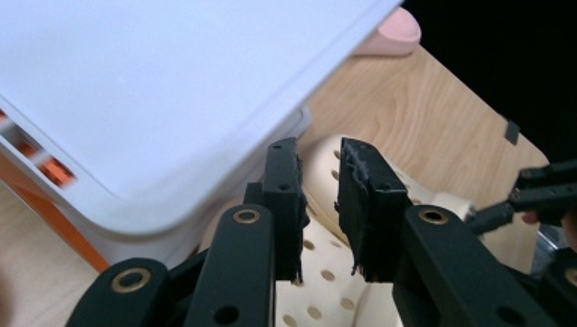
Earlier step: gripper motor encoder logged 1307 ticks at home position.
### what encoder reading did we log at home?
1307 ticks

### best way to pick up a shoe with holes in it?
Pinch one edge of the upper gently.

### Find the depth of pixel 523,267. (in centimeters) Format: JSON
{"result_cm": 38.2}

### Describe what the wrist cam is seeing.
A black two-jaw gripper is open over beige footwear with holes on a wood-look surface, next to a white-topped container with orange parts, with something pink behind.

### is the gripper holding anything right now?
No, the jaws are open with nothing gripped between them.

